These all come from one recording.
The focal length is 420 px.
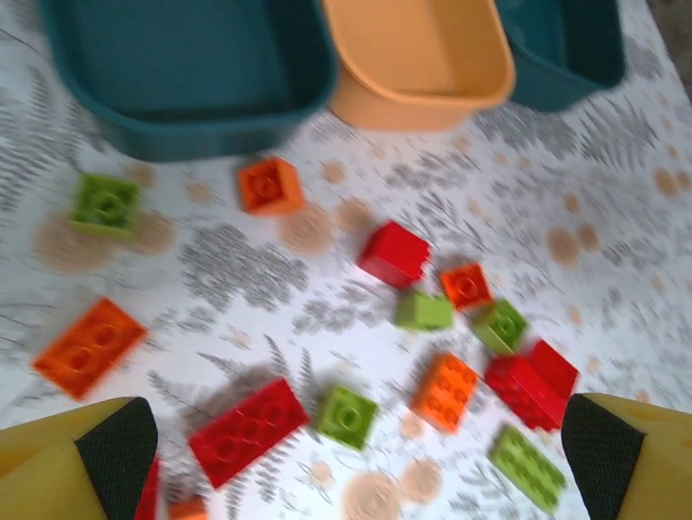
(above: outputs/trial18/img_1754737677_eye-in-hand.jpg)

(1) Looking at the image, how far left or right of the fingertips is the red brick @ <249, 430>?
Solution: 6.0 cm left
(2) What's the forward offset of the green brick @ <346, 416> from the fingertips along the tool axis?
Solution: Approx. 12.8 cm
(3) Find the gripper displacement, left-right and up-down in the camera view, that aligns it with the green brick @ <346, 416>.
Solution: 0.4 cm left and 13.4 cm down
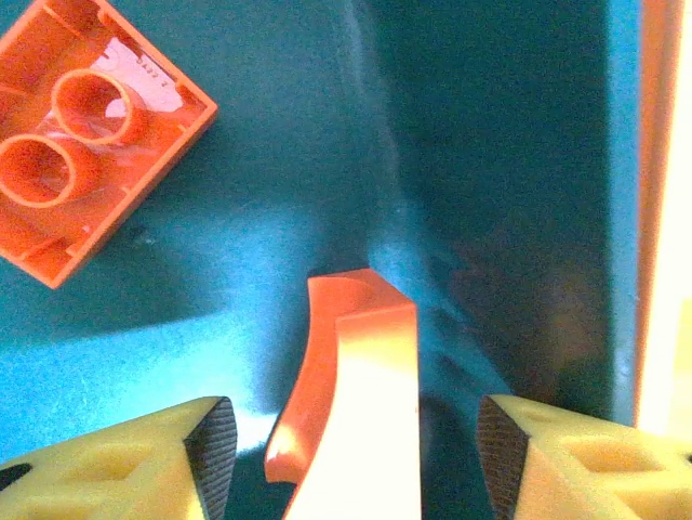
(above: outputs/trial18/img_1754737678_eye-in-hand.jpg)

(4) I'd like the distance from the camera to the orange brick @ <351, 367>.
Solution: Approx. 8.8 cm
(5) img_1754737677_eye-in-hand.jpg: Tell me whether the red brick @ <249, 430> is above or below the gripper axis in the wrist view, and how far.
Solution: 12.3 cm down
